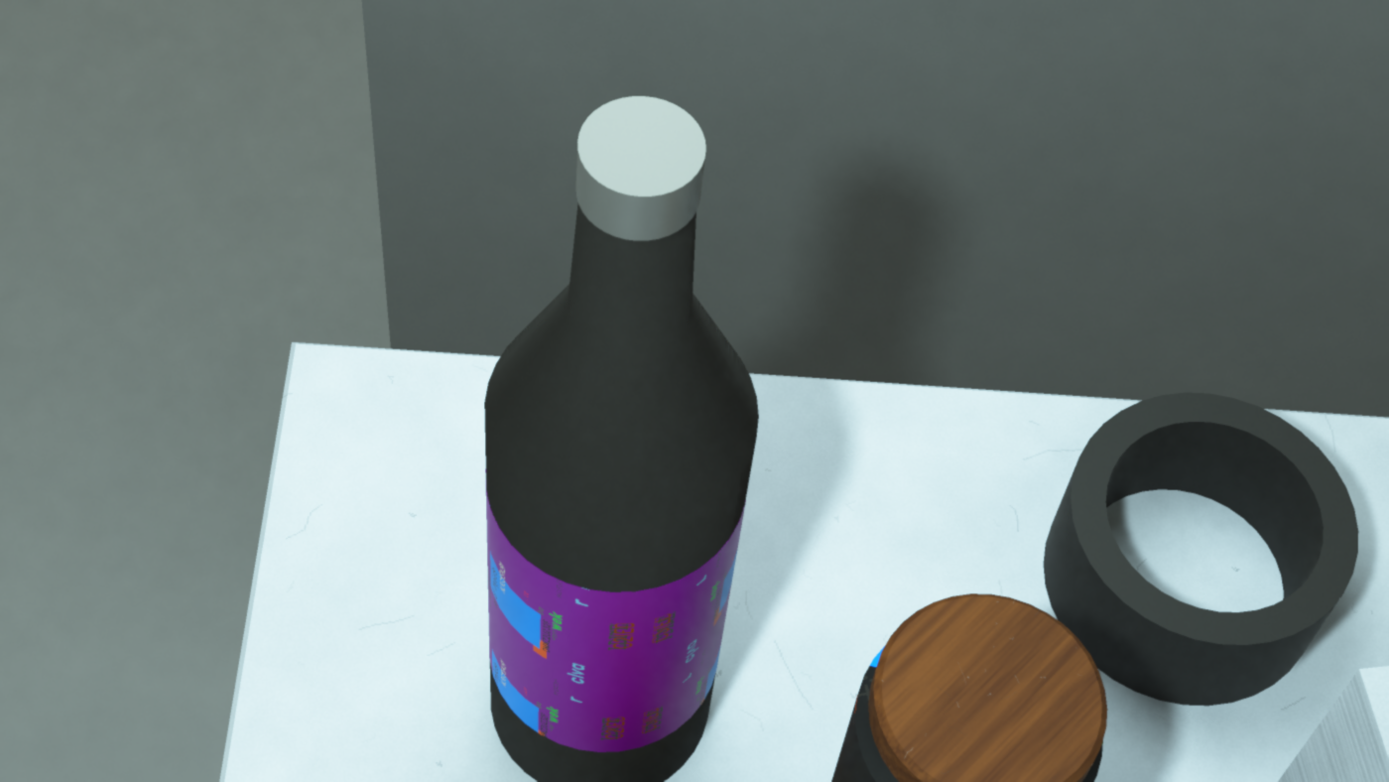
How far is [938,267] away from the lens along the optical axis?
4.038 feet

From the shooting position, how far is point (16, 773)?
1682 millimetres

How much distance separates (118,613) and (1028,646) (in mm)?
1261

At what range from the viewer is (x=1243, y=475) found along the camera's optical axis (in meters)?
0.812

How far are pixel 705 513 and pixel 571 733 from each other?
0.446 feet

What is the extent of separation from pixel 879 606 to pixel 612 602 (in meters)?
0.191

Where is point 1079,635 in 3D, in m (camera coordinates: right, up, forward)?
(0.136, -0.086, 0.788)

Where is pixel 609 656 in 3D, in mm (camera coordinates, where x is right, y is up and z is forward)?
(-25, -79, 660)

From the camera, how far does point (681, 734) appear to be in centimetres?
73.2

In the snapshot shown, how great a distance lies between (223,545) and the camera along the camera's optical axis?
1.799 meters

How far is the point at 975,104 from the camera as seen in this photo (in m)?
1.115

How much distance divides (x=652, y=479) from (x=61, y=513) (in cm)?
131.8

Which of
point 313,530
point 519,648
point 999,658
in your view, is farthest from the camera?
point 313,530

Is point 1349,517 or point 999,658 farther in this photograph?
point 1349,517

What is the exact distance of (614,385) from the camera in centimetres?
57.0

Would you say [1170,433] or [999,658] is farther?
[1170,433]

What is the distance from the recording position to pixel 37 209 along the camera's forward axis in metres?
1.966
